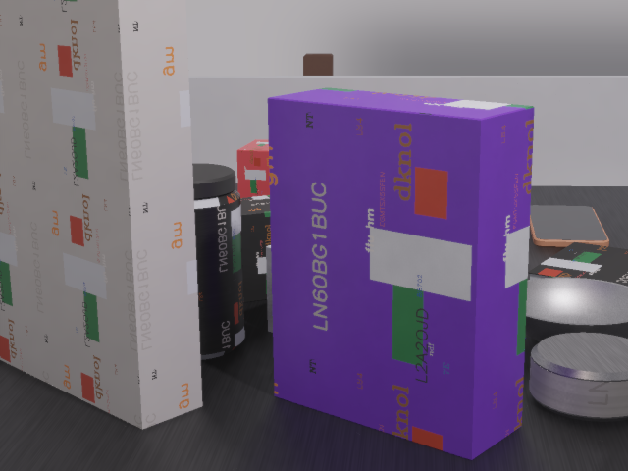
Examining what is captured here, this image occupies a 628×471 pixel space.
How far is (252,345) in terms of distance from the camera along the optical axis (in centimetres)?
86.8

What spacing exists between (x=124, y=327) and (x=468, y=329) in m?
0.224

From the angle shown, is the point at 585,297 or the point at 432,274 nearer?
the point at 432,274

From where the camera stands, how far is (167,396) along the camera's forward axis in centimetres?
72.8

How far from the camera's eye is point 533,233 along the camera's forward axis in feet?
3.831

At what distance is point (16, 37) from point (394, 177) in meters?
0.279

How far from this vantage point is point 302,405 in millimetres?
753

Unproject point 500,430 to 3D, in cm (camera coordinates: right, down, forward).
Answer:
(11.9, 12.4, 69.3)

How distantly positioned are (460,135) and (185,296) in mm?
219

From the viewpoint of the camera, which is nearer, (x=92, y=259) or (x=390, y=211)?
(x=390, y=211)

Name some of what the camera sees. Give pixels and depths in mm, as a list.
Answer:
- bowl (575,307): 912 mm
- phone (565,226): 1191 mm

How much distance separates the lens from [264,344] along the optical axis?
87.0cm

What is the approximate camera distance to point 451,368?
0.664 metres

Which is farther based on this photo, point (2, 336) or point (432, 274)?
point (2, 336)

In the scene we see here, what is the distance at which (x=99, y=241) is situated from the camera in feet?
2.332

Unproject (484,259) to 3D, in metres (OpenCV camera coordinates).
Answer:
(0.100, 0.014, 0.642)

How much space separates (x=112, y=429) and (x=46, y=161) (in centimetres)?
18.6

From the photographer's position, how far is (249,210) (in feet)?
3.165
